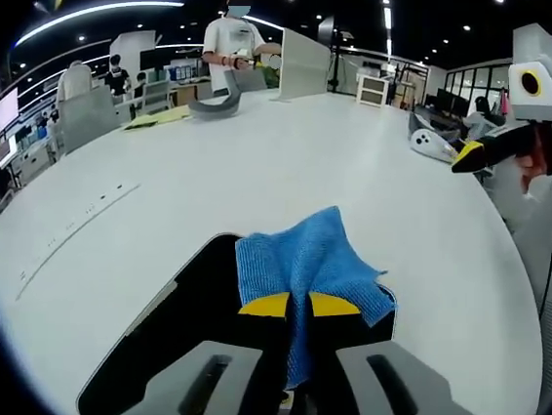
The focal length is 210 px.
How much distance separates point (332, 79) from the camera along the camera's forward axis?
157.8 centimetres

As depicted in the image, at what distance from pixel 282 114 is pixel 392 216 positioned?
19.64 inches

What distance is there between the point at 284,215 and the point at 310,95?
1.172 meters

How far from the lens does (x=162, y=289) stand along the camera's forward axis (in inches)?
5.12

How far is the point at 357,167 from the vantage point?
12.18 inches

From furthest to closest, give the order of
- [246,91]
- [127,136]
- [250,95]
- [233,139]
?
[246,91] > [250,95] > [127,136] > [233,139]

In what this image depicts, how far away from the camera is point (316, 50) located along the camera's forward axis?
3.195ft

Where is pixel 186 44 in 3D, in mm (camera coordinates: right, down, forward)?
(-2738, -4673, 4183)

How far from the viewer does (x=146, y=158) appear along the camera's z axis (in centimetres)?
33.5

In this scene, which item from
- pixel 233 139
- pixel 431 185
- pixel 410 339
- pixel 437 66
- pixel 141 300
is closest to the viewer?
pixel 410 339

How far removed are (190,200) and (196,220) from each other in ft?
0.126

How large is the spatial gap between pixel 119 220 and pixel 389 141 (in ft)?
1.870

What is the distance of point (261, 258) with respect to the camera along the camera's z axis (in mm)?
125

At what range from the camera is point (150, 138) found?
44.6cm

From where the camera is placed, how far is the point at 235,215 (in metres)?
0.210

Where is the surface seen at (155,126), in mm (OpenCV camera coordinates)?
(-394, -255, 547)

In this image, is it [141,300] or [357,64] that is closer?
[141,300]

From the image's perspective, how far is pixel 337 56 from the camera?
4.723 ft

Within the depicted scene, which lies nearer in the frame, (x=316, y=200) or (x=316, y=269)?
(x=316, y=269)

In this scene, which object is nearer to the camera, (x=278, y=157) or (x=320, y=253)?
(x=320, y=253)

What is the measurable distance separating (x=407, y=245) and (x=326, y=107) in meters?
0.737

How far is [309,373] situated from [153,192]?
0.865 ft

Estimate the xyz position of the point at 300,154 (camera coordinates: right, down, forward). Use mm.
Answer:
(41, -88, 338)
